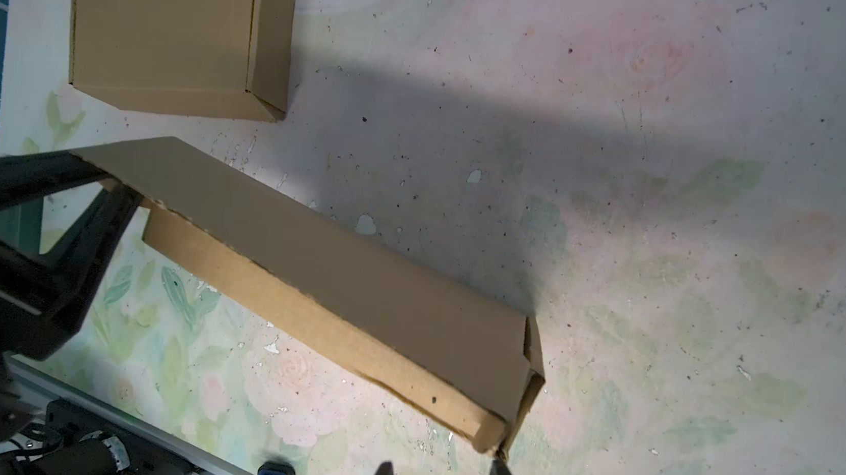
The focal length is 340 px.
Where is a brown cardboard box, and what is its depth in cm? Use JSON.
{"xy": [180, 32], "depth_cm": 28.5}
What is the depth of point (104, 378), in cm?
38.3
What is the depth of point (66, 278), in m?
0.147
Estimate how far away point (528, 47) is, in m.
0.260
